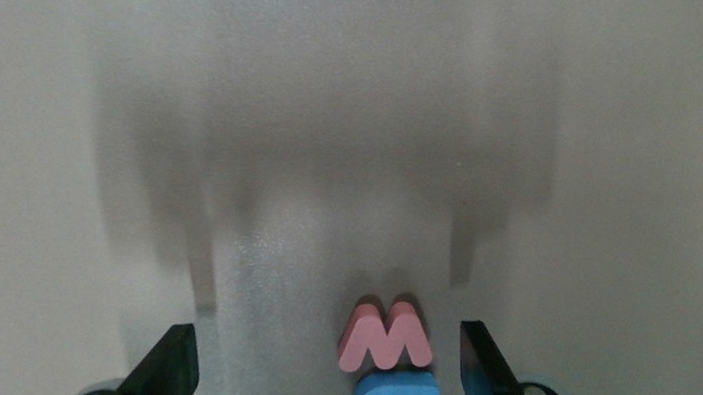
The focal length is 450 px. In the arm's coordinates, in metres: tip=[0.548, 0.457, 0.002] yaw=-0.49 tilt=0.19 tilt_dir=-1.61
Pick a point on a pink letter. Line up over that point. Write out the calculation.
Pink letter: at (365, 332)
Where the gripper would land: (329, 317)
Error right in the image ~ 0.013 m
Error up in the image ~ -0.002 m
Image right, in the arm's axes = (cos(yaw), sin(yaw)) = (cos(-0.49), sin(-0.49)) = (0.882, -0.471)
Image up, in the arm's axes = (-sin(yaw), cos(yaw)) = (0.471, 0.882)
Move = error right * image right + error up * image up = 0.013 * (0.882, -0.471) + (-0.002) * (0.471, 0.882) = (0.011, -0.008) m
Target = tip + move = (0.548, 0.457) + (0.011, -0.008) = (0.559, 0.449) m
Length of the move = sqrt(0.011**2 + (-0.008)**2) = 0.014 m
Lined up to begin with (within 0.02 m)? 0.014 < 0.02, so yes
